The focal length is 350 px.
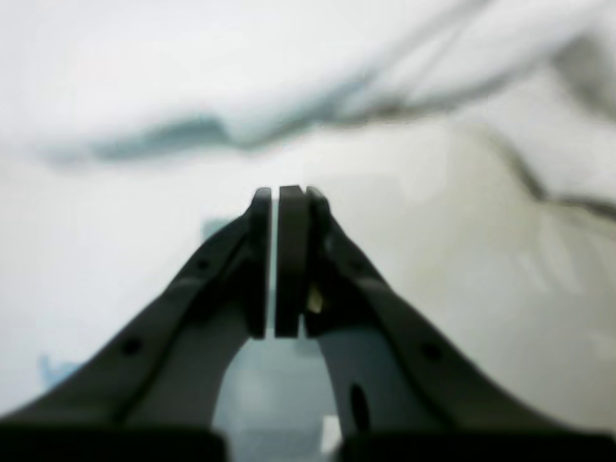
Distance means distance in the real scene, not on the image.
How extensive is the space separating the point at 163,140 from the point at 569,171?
163 mm

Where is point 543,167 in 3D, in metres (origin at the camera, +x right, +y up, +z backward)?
(0.094, 0.025, -0.145)

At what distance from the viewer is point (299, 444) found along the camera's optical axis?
151 mm

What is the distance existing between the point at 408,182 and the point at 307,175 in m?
0.041

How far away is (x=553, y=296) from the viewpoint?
0.493 ft

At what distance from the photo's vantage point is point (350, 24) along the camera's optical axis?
0.443 ft

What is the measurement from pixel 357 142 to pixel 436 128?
32mm

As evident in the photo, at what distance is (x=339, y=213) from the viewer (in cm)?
14.2

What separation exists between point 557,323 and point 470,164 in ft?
0.255

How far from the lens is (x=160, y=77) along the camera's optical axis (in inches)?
5.23

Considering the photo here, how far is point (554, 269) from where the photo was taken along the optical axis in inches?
5.87

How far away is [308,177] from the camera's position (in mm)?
140

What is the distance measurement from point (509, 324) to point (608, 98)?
0.099m

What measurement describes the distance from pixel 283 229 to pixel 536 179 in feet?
0.367

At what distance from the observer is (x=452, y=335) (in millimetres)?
149

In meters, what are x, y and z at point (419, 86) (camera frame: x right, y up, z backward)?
(0.043, 0.056, -0.139)

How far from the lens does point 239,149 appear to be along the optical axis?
137 mm

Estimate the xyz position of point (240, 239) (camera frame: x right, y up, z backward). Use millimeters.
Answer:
(-19, -2, -95)
